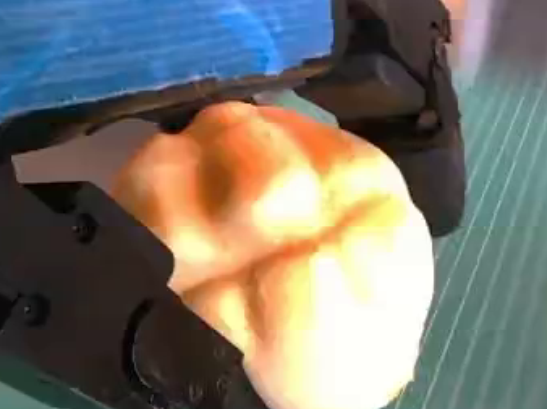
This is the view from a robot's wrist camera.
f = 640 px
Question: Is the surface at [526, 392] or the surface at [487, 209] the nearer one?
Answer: the surface at [526, 392]

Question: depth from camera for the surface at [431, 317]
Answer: approx. 288 millimetres

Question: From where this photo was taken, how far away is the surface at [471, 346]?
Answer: approx. 274 millimetres

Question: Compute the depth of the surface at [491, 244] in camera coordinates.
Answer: approx. 325 millimetres

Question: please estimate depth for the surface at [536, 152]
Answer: approx. 388 millimetres

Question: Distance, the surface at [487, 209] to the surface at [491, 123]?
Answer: approx. 95 millimetres

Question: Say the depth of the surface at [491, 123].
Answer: approx. 418 millimetres

